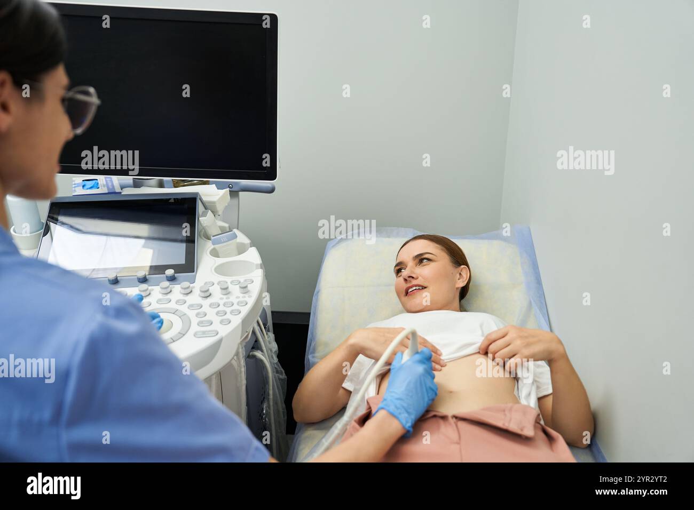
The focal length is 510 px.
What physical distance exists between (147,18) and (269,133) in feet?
1.28

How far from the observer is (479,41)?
1799 millimetres

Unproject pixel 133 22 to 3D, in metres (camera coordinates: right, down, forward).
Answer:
(-0.52, -0.57, 1.23)

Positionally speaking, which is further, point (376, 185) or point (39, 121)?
point (376, 185)

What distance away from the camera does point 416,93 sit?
187cm

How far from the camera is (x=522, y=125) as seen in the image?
5.74 feet

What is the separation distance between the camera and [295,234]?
2107mm

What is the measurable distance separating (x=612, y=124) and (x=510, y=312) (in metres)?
0.63

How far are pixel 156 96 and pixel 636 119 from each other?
3.70 feet

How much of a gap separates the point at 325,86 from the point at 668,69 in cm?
119

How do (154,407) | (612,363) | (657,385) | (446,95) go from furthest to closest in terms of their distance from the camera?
(446,95) → (612,363) → (657,385) → (154,407)

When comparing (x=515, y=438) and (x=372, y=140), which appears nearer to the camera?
(x=515, y=438)

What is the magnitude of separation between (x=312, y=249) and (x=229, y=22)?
1064 millimetres

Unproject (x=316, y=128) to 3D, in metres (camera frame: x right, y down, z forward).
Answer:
(-0.12, -0.49, 1.94)

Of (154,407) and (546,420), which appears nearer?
(154,407)

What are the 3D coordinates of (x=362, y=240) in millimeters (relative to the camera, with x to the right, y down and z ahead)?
(53, -50, 1777)

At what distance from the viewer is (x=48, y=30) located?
0.54 meters

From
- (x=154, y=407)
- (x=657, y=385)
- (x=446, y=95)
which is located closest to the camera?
(x=154, y=407)

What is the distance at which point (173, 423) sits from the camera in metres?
0.58

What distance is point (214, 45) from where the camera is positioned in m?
1.25

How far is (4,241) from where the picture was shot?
547 millimetres

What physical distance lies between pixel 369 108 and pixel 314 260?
667mm

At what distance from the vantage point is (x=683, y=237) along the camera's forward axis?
900mm
